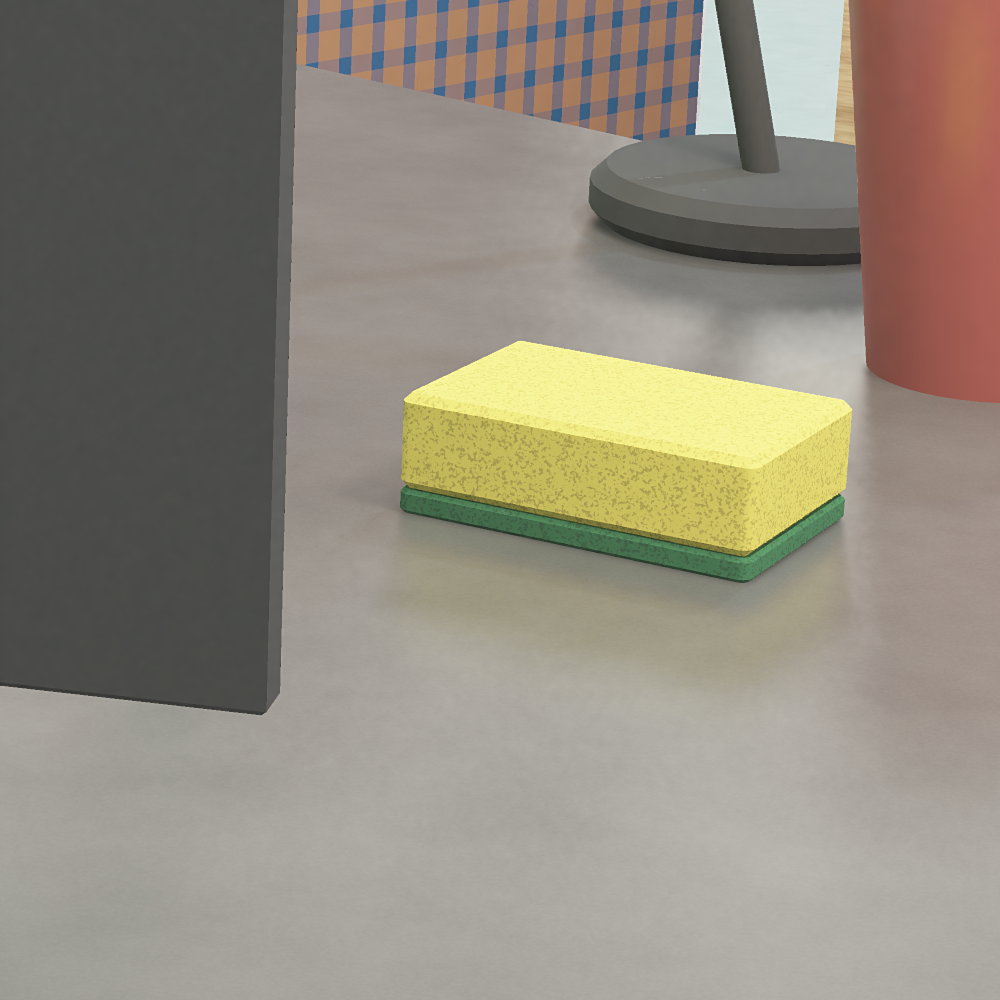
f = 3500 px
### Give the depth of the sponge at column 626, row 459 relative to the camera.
Roughly 792 mm from the viewpoint.

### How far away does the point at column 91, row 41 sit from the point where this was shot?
I'd say 483 mm.

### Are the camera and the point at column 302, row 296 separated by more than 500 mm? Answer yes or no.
yes

